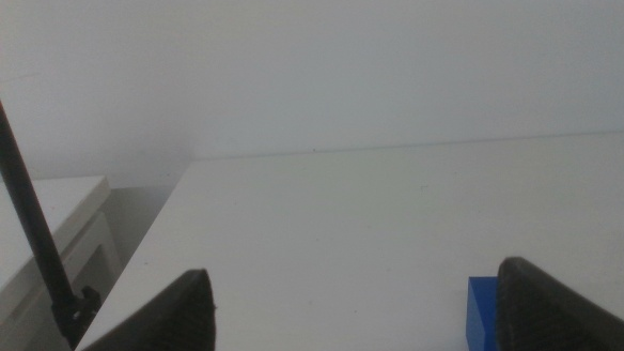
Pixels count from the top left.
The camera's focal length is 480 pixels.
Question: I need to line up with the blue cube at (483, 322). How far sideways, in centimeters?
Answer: Right 8.0 cm.

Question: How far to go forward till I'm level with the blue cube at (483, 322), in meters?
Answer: Around 0.137 m.

